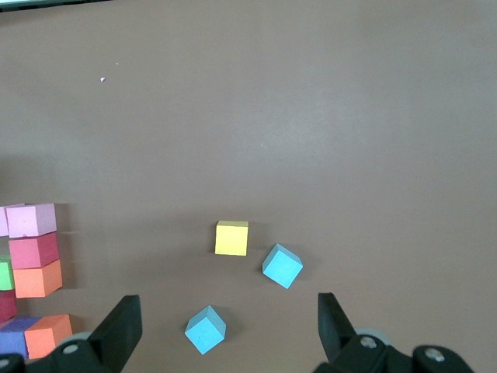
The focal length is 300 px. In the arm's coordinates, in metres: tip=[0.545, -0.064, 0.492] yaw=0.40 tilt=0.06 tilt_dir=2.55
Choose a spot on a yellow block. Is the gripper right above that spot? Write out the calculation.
Yellow block: at (231, 233)
Spot straight below the gripper: (250, 200)
Gap right in the image ~ -0.037 m
Gap up in the image ~ -0.060 m
Image right, in the arm's axes = (cos(yaw), sin(yaw)) = (cos(0.40), sin(0.40)) = (0.921, 0.389)
Image up, in the arm's axes = (-sin(yaw), cos(yaw)) = (-0.389, 0.921)
Move = gap right * image right + gap up * image up = -0.037 * (0.921, 0.389) + (-0.060) * (-0.389, 0.921) = (-0.011, -0.070) m
Target = tip + move = (0.545, -0.064) + (-0.011, -0.070) = (0.534, -0.134) m
Distance to move = sqrt((-0.011)**2 + (-0.070)**2) = 0.071 m
Lined up (within 0.02 m)? 0.071 >= 0.02, so no
